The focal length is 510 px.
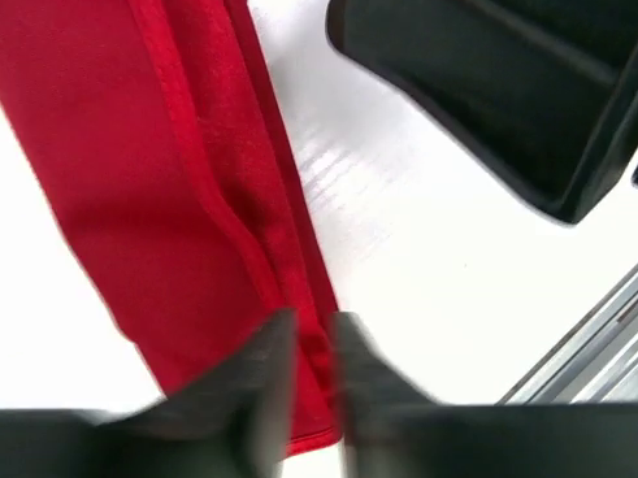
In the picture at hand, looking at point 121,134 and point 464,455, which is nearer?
point 464,455

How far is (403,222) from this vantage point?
0.733 feet

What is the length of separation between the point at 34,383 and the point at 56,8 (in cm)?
13.5

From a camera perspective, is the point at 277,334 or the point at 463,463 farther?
the point at 277,334

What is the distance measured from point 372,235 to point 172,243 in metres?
0.084

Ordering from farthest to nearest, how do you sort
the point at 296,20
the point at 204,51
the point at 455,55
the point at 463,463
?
the point at 296,20 → the point at 204,51 → the point at 455,55 → the point at 463,463

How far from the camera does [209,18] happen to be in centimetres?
16.6

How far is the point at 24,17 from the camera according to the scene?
0.513 ft

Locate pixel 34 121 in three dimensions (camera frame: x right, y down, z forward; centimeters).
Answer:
(-9.3, -3.8, 17.0)

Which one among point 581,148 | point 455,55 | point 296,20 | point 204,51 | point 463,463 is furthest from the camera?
point 296,20

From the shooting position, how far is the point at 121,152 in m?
0.175

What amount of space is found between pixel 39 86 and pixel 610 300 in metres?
0.282

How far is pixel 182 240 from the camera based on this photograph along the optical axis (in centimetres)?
18.9

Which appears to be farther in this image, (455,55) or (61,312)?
(61,312)

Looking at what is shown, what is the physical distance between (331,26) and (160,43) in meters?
0.066

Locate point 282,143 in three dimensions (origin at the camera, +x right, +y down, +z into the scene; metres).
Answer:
(-0.013, -0.035, 0.191)

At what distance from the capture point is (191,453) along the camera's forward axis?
0.042 m

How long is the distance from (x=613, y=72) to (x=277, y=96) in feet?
0.435

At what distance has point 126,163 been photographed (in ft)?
0.578

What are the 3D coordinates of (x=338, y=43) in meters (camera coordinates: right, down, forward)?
(0.005, -0.048, 0.127)

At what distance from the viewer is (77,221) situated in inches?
7.15

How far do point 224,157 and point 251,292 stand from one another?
5.4cm

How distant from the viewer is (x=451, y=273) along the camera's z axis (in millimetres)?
237
